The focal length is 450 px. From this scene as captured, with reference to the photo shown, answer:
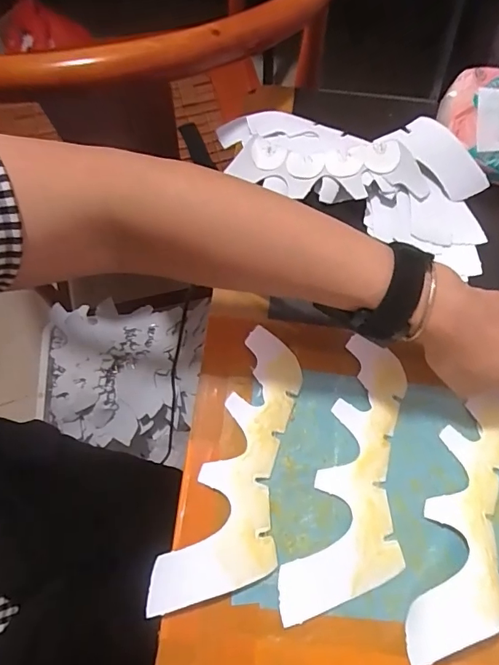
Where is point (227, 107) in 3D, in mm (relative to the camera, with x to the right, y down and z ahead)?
(-25, -246, 494)

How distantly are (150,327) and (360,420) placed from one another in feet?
2.025

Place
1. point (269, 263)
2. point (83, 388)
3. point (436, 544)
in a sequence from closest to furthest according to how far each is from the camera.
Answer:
point (269, 263), point (436, 544), point (83, 388)

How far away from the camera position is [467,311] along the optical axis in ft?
0.943

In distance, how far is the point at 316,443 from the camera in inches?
14.04

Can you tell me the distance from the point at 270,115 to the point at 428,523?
0.394 metres

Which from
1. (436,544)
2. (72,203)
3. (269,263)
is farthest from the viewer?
(436,544)

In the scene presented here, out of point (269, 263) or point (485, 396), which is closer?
point (269, 263)

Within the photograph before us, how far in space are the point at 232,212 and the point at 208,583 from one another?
0.818 feet

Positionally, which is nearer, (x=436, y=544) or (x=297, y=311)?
(x=436, y=544)

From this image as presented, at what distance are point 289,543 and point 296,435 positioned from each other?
0.078 m

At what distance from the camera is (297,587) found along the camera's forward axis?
32.0 centimetres

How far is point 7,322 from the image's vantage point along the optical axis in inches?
45.09

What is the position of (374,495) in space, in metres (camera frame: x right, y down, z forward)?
(0.094, 0.123, 0.341)

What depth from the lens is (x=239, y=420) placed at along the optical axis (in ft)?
1.167

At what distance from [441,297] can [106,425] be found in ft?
2.435

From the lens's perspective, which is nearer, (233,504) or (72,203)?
(72,203)

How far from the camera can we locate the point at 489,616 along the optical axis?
294 mm

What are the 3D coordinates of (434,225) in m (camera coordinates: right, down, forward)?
(0.170, -0.098, 0.416)

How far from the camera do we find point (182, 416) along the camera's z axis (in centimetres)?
85.4

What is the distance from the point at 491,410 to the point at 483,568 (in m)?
0.117

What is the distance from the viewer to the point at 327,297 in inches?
11.01

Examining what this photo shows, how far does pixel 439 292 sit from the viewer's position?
277 mm
